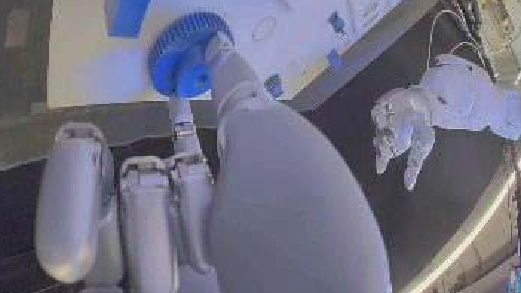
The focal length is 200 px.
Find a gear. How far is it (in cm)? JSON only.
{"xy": [189, 54], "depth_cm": 11.6}
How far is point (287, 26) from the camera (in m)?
0.17
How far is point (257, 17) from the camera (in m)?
0.14
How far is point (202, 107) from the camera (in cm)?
22.7
